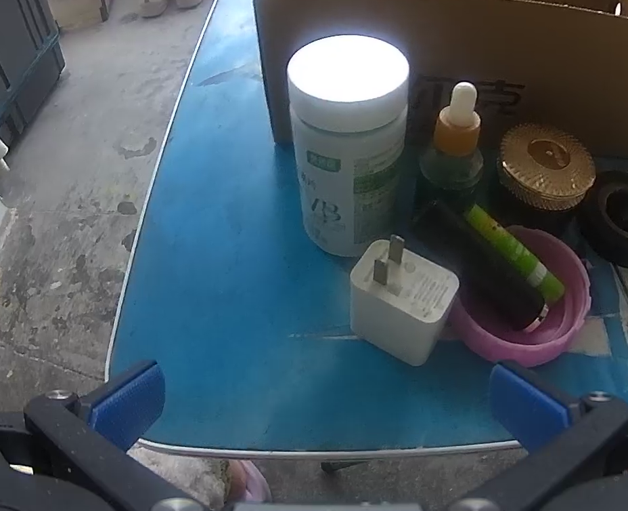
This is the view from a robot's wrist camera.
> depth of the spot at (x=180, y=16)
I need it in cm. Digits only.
136.6
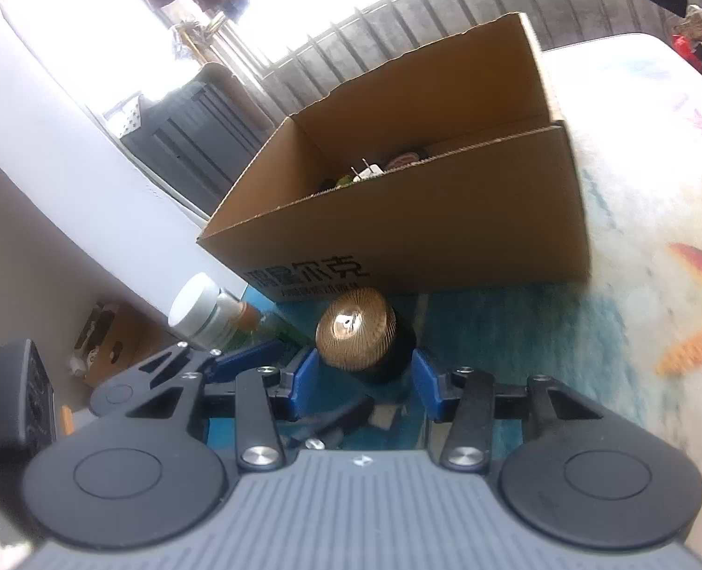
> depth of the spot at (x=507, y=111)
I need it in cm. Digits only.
31.2
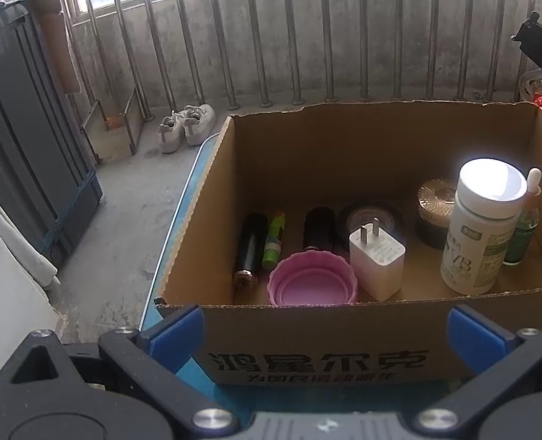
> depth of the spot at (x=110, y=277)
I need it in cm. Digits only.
108.2
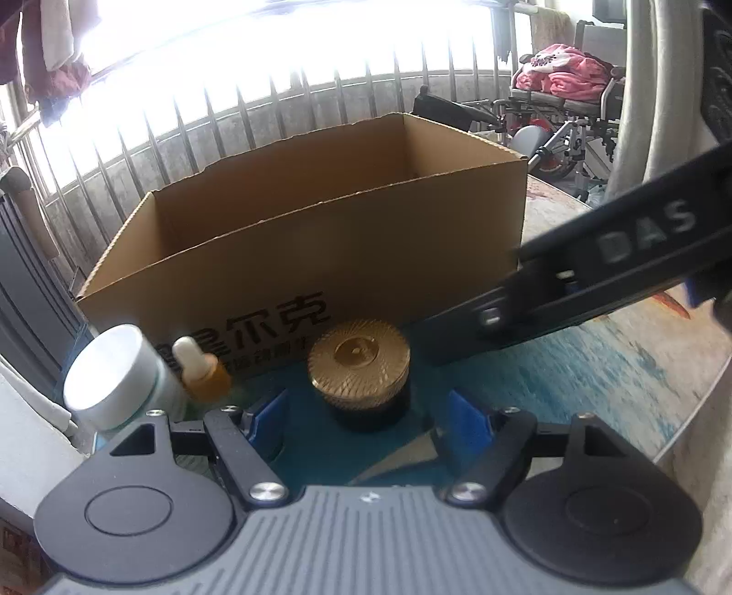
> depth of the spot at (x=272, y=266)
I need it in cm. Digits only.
18.7
